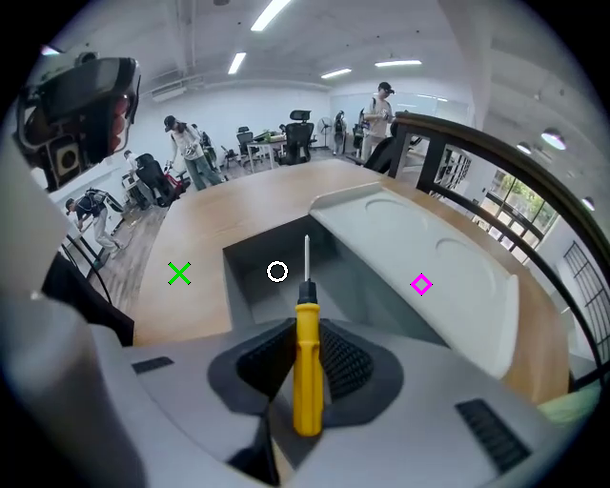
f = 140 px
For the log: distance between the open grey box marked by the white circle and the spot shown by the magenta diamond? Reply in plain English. 16.2 centimeters or so.
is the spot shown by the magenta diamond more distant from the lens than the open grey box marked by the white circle No
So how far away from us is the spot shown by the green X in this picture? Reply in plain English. Depth: 19.7 centimeters.
